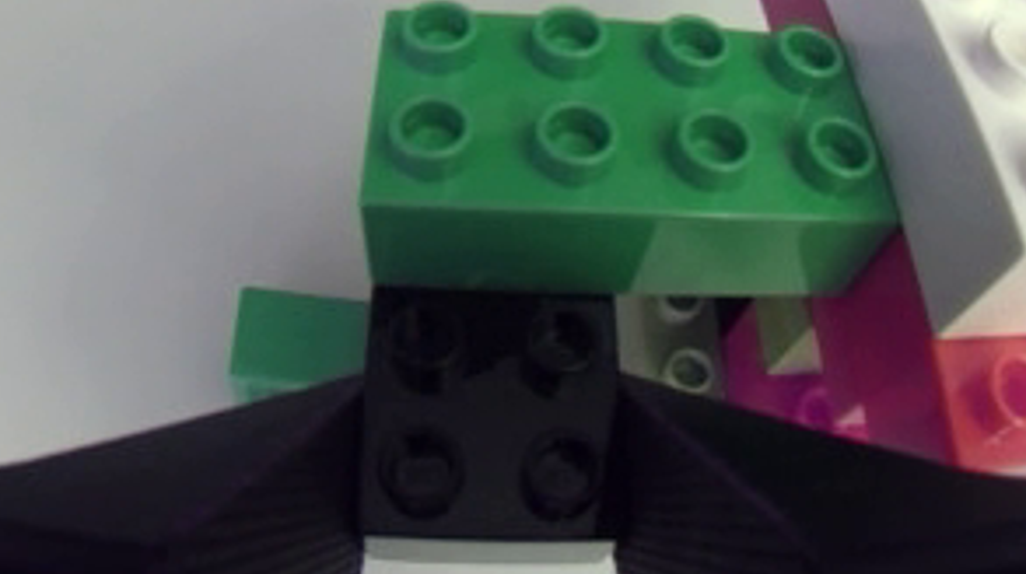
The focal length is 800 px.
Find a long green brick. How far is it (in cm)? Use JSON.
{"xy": [618, 145], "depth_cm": 9.4}
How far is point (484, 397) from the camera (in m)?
0.095
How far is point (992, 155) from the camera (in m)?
0.073
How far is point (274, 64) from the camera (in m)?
0.214
